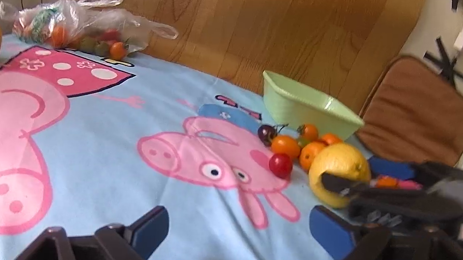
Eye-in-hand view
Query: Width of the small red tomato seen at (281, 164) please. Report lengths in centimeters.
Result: Around 2.5 cm.
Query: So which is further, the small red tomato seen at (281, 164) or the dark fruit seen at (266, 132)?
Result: The dark fruit.
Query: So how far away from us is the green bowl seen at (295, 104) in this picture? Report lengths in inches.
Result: Around 16.0 in.
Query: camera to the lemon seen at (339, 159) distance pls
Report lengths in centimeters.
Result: Around 25.6 cm.
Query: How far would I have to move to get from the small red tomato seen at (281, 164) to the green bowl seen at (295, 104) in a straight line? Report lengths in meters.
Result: Around 0.148 m.
